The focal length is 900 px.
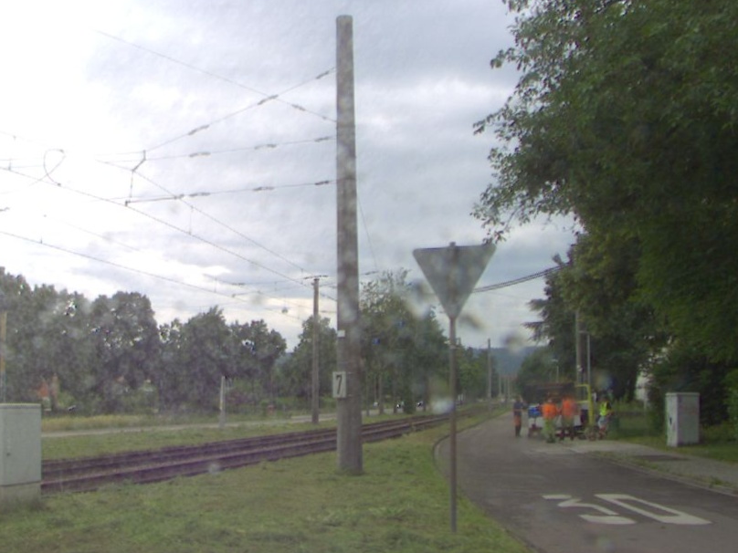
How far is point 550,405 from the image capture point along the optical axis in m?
36.0

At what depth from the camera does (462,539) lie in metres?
8.88

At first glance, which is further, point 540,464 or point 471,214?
point 471,214

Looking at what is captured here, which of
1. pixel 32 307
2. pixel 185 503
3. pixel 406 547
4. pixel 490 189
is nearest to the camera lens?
pixel 406 547

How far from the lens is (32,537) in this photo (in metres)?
8.29

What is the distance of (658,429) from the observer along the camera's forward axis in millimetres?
34138

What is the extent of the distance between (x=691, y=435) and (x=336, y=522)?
67.9 feet

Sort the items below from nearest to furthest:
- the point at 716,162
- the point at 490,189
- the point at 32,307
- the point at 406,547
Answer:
the point at 406,547 → the point at 716,162 → the point at 490,189 → the point at 32,307

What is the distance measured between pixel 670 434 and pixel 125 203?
1909 cm

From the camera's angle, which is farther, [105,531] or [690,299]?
[690,299]

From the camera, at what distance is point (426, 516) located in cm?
1108

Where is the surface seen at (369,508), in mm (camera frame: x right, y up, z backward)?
(-3, -2924, -11766)

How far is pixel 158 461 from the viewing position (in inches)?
953

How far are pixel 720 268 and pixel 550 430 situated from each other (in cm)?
1222

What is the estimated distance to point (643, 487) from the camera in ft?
58.4

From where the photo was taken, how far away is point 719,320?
23.7 metres

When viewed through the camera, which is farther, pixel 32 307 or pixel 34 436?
pixel 32 307

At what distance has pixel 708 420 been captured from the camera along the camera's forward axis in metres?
32.5

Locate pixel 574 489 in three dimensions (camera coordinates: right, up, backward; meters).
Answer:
(3.67, -3.80, -17.26)

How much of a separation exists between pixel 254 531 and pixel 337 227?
10.1 m

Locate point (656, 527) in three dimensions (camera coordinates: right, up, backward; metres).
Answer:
(3.59, -3.13, -12.20)

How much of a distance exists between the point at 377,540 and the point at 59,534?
313cm

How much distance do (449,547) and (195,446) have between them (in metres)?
24.5
